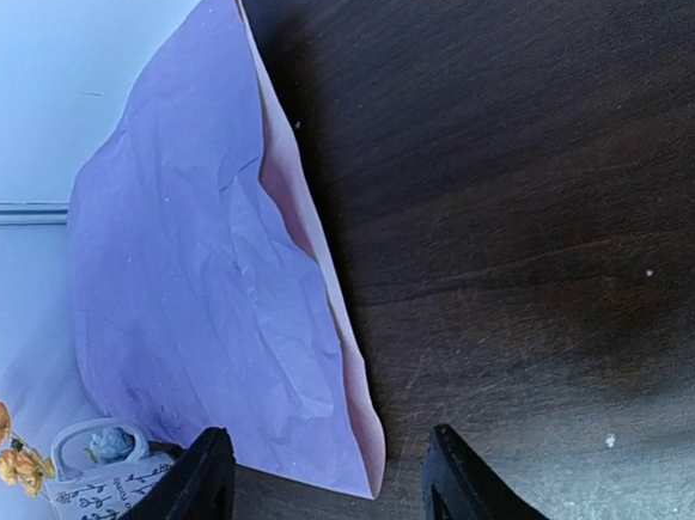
**What's the approach-axis offset to the paper located at x=203, y=325 from the fingertips? I need it in centimetres.**
Approximately 12.9 cm.

**Follow the gripper's pointing line: does it get within 5 cm of the paper located at x=203, y=325?**
No.

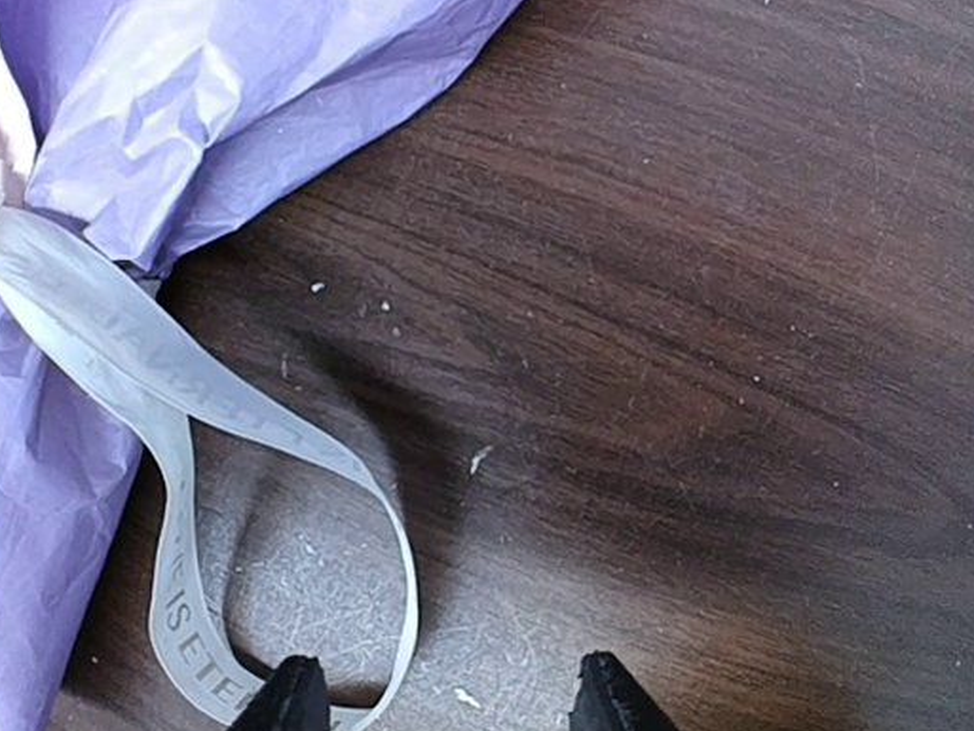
**What's the approach-axis offset to the purple paper located at x=207, y=42 from the fingertips? I need it in centimetres.**
Approximately 7.8 cm.

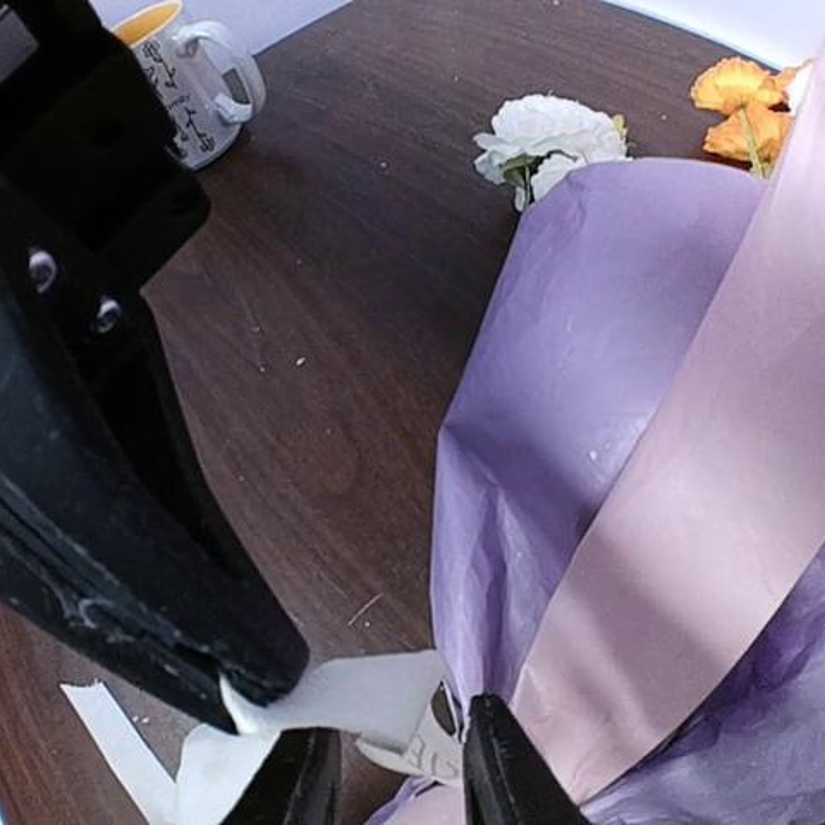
**What's the approach-axis offset to the mug located at x=195, y=93 from the fingertips? I need it in centimetres.**
Approximately 35.9 cm.

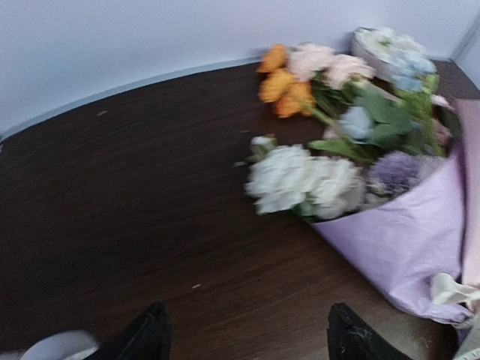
**What's the approach-axis offset to the bouquet located at x=377, y=185 from the fingertips? I need it in centimetres.**
Approximately 13.2 cm.

